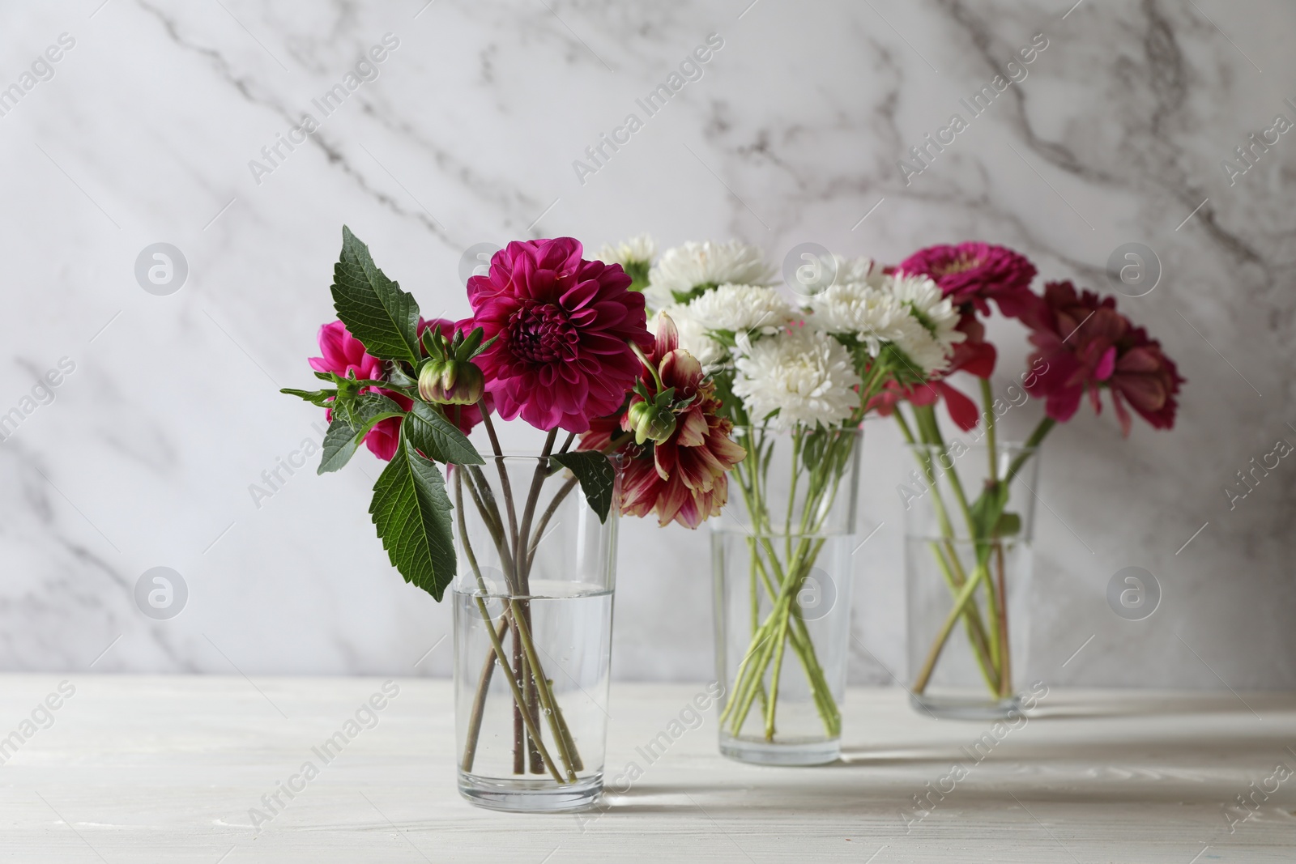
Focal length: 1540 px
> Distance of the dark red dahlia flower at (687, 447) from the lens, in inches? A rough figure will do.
25 in
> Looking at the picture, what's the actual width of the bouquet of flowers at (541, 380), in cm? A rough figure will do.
16 cm
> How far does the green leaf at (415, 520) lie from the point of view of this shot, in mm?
595 mm
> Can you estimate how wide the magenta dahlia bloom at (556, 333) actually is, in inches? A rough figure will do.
3 in
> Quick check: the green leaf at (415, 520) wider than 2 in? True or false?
False
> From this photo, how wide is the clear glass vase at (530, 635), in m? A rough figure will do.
0.06 m
